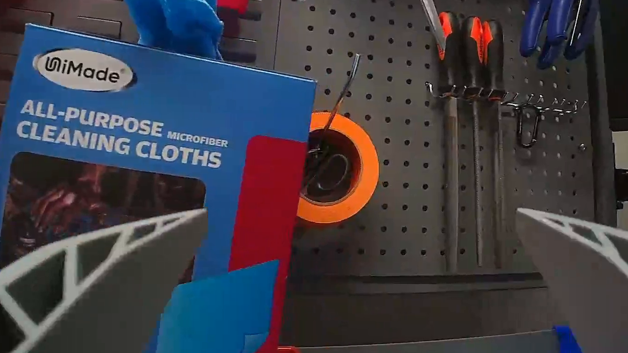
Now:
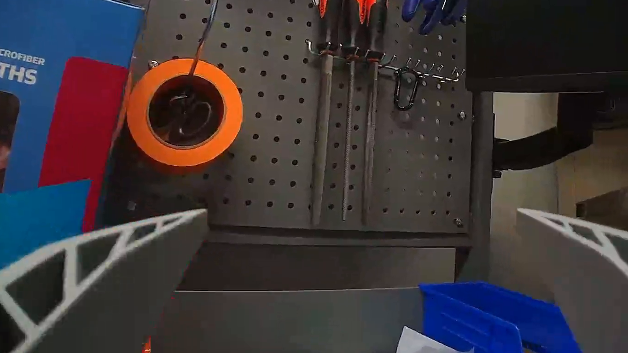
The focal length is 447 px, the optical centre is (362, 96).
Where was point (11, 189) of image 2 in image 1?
[201, 276]
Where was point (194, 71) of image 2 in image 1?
[330, 125]
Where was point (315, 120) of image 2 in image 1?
[442, 164]
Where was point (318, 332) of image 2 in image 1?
out of view
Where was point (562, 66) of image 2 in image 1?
out of view
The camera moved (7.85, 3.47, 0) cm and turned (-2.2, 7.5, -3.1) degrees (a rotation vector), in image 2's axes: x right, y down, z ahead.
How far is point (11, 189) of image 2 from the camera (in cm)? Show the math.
Same point in image 1: (201, 276)
Lens distortion: too large to triangulate
Depth ≈ 24.4 cm
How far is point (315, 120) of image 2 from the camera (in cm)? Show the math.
Same point in image 1: (442, 164)
Lens distortion: small
Without the rotation = (442, 164) rotated by (2.2, -7.5, 3.1) degrees = (379, 148)
Shift in x = 379 - 315 = 64 px
Pixels from centre = 379 - 362 = 17 px
Depth = (focal length × move right - pixels from centre × move ahead) / shift = (447 × 7.85 - 17 × 0) / 64 = (3508.95 - 0) / 64 = 3508.95 / 64 = 54.8 cm
